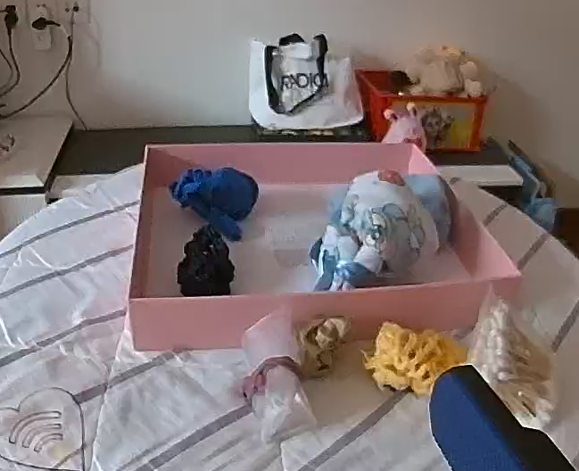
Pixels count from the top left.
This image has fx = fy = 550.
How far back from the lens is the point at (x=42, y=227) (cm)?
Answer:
It's about 53.4 cm away.
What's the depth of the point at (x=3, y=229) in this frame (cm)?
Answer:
I'd say 128.6 cm.
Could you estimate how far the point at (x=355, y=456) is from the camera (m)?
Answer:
The camera is 0.344 m from the point at (x=355, y=456).
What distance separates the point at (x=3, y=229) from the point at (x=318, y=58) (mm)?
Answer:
My estimate is 938 mm.
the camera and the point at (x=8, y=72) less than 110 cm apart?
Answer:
No.
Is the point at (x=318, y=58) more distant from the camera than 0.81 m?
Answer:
Yes.
